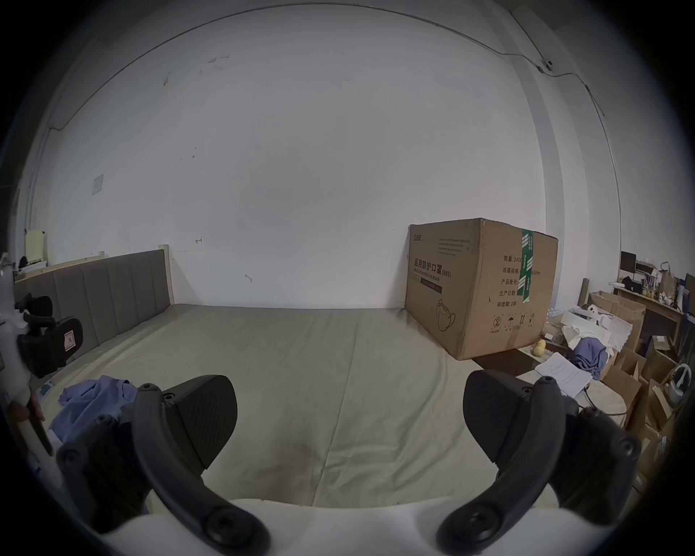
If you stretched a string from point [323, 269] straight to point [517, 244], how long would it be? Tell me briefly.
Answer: Approximately 93.2 cm.
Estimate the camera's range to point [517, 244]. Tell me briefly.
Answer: Depth: 56.5 cm.
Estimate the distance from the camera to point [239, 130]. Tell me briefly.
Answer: 91.1 cm, roughly.
